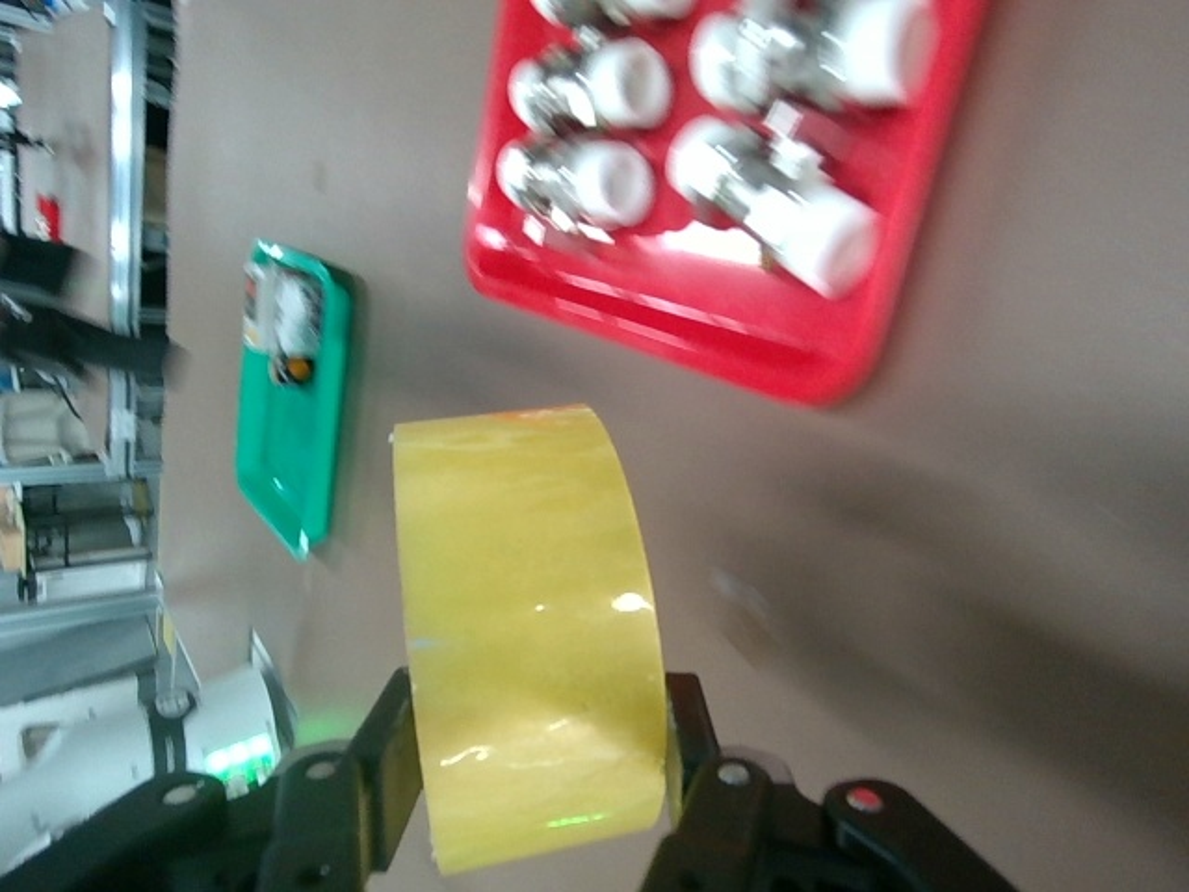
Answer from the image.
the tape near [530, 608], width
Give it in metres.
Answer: 0.046m
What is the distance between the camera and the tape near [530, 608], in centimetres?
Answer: 13.6cm
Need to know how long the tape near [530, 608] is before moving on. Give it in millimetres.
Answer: 92mm
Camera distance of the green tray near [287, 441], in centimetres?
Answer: 88.9cm
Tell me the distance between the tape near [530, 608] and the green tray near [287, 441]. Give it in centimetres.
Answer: 84.2cm
